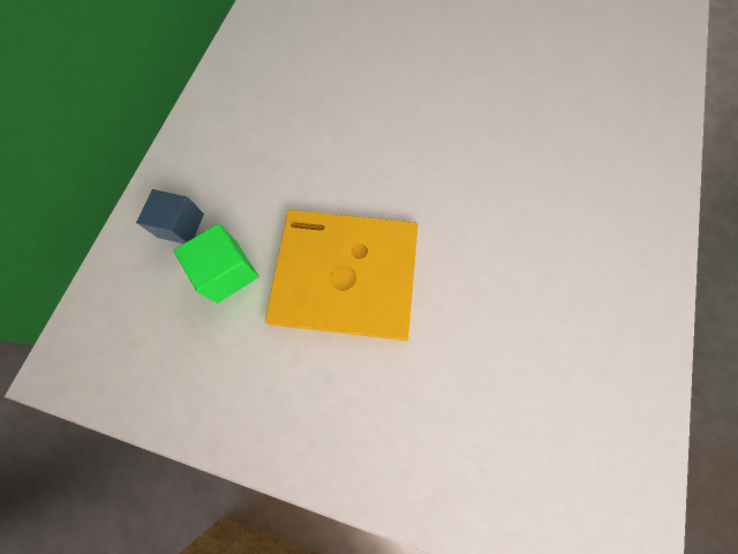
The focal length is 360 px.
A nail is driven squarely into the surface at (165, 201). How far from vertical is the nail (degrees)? 0
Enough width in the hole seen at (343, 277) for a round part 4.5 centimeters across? No.
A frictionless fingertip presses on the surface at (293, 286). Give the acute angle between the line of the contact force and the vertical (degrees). 0
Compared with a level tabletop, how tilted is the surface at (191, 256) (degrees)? 0
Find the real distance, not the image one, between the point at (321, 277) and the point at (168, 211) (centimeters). 13.4
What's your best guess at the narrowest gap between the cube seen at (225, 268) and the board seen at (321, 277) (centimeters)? 1.5
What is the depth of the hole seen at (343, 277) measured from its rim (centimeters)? 0.4
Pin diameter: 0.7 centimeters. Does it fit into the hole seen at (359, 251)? Yes.
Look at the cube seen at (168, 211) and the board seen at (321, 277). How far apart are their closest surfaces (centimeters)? 7.8
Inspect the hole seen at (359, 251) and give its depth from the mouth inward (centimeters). 0.5
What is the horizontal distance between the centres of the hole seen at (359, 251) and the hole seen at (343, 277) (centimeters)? 2.7
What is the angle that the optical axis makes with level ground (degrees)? 73
